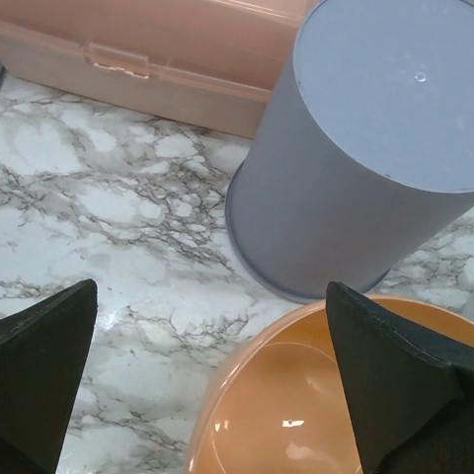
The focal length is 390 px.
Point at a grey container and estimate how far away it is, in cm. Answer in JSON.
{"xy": [404, 113], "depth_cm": 27.0}
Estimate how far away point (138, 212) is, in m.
0.516
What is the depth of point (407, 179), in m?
0.250
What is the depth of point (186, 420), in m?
0.439
